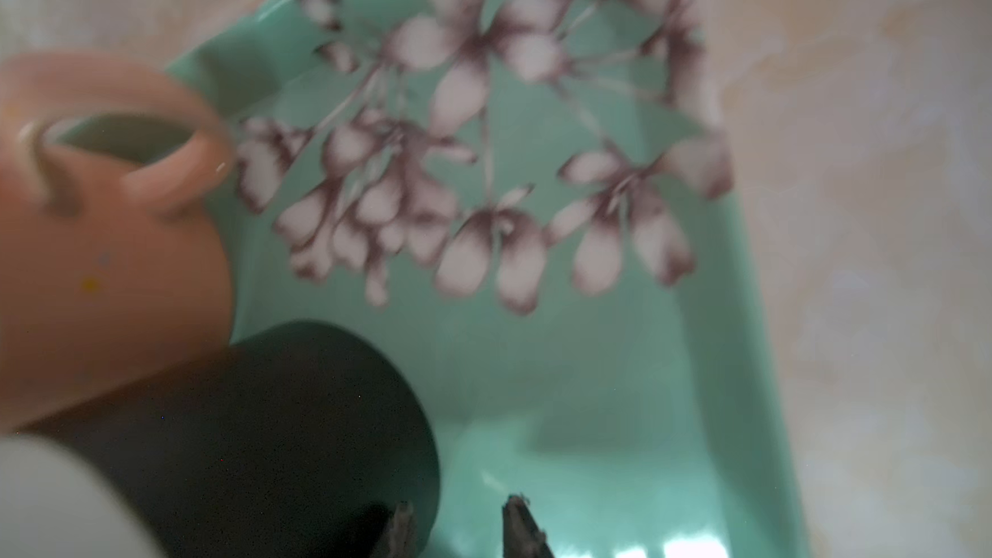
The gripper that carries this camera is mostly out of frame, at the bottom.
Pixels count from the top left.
1. in gripper frame, up/down to the peach mug seen at column 77, row 275? [metres] Number only. Use signs: + is up.
0.053
2. How far sideways must you move the gripper to be aligned with the peach mug seen at column 77, row 275? [metres] Number only. Use signs: + is left.
0.094
3. what's the forward distance to the peach mug seen at column 77, row 275 from the fingertips along the gripper's axis
[metres] Number only.
0.023
